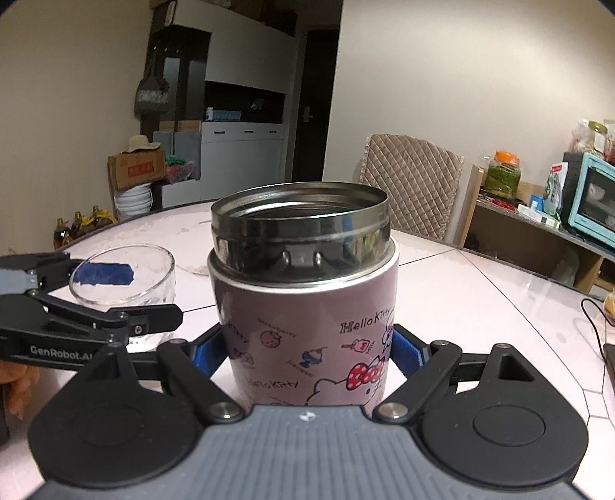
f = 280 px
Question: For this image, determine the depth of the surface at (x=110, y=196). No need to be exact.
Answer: 174 centimetres.

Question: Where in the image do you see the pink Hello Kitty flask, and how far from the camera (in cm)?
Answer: (x=307, y=307), 8 centimetres

